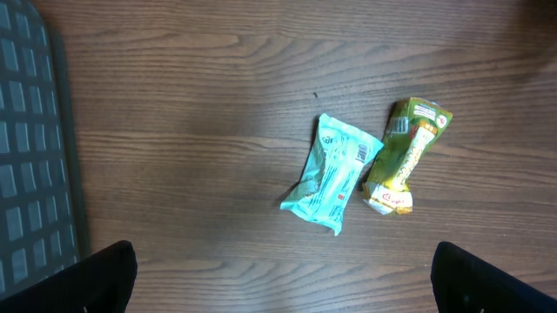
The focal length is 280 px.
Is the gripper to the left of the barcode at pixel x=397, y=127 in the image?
Yes
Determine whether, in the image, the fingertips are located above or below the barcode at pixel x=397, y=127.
Below
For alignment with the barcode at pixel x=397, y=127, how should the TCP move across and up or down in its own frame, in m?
Right: 0.136 m, down: 0.040 m
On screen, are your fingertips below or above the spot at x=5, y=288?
Above
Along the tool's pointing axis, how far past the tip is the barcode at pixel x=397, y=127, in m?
0.239 m
